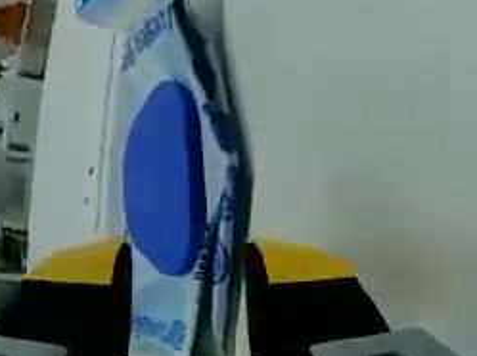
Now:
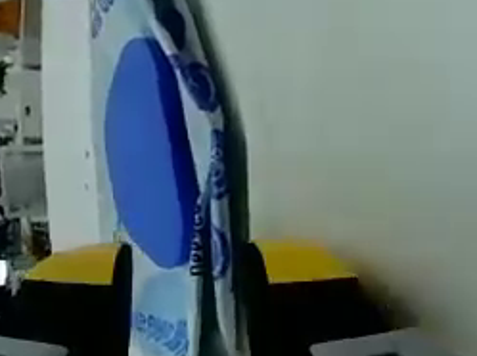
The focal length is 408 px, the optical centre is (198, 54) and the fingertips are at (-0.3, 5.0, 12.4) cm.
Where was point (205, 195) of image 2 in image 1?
[215, 217]
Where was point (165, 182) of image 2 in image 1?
[178, 205]
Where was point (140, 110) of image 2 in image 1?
[163, 144]
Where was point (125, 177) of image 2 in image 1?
[138, 198]
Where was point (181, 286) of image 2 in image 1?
[182, 290]
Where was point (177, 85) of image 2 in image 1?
[200, 128]
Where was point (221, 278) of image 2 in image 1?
[220, 283]
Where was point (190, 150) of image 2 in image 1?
[204, 181]
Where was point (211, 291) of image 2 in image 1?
[209, 294]
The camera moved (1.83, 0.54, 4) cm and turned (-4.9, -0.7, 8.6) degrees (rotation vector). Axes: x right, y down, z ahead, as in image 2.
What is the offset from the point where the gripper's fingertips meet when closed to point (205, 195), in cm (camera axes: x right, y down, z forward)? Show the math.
Match in image 1: (215, 217)
Lens distortion: too large to triangulate
Depth by eye ~ 14.9 cm
Right of the camera ~ 0.3 cm
Down from the camera ~ 5.4 cm
From the fingertips = (right, down, depth) - fingertips = (0.3, 5.4, 14.9) - (-0.3, 5.0, 12.4) = (0.6, 0.4, 2.5) cm
Is that point where the fingertips would close? no
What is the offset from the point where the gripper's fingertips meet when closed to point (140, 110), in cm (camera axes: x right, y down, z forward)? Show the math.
Match in image 1: (163, 144)
Lens distortion: small
Without the rotation = (163, 144) rotated by (4.9, 0.7, -8.6) degrees = (180, 112)
Parallax in x = 180 - 140 = 40 px
Pixels from centre = 180 - 198 = -18 px
Depth = (focal length * move right - pixels from centre * move ahead) / parallax = (408 * 1.83 - (-18) * 4) / 40 = (746.64 - (-72)) / 40 = 818.64 / 40 = 20.5 cm
Right of the camera = (x - centre x) * depth / focal length = (140 - 198) * 20.5 / 408 = -2.9 cm
Down from the camera = (y - centre y) * depth / focal length = (110 - 54) * 20.5 / 408 = 2.8 cm
From the fingertips = (right, down, depth) - fingertips = (-2.9, 2.8, 20.5) - (-0.3, 5.0, 12.4) = (-2.6, -2.2, 8.1) cm
Is that point where the fingertips would close? no
